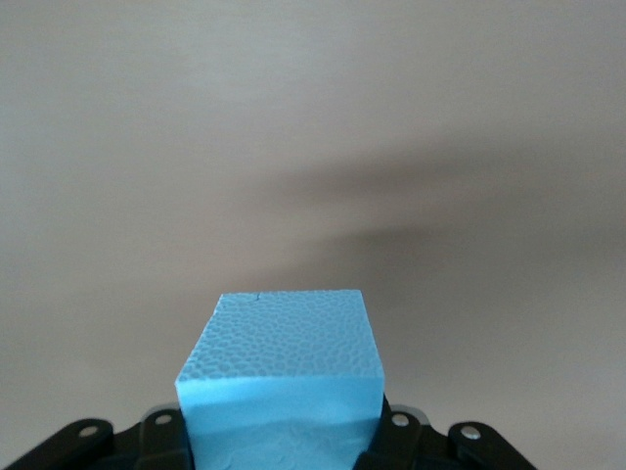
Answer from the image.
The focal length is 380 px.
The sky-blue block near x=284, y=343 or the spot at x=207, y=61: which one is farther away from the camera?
spot at x=207, y=61

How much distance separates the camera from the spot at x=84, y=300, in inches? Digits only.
14.5

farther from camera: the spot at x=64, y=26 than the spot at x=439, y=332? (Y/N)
N.

